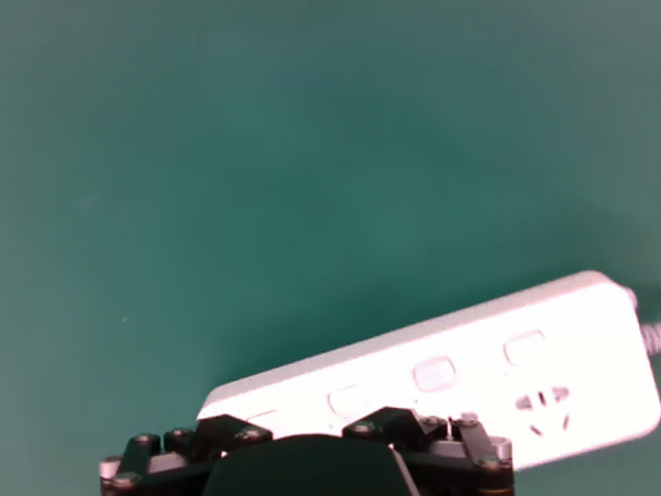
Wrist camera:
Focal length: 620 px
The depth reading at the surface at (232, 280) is 302 millimetres.
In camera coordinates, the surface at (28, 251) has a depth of 303 millimetres.
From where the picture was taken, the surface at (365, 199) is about 292 millimetres away.
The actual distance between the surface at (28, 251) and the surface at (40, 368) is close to 61 millimetres.
